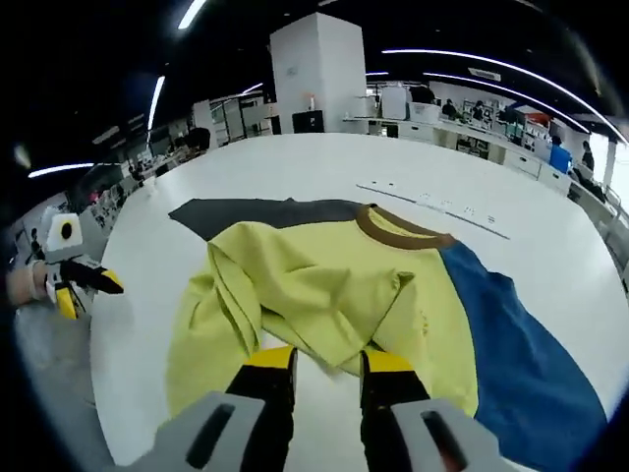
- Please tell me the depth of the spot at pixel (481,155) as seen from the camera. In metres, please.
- 3.100 m
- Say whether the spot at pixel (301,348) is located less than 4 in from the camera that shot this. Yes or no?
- No
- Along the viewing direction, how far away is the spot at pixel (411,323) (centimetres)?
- 12.4 cm
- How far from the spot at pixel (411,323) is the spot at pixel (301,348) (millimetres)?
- 82 mm
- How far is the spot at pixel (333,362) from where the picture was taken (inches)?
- 5.3 in
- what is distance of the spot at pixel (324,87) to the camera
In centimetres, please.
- 196.0 cm
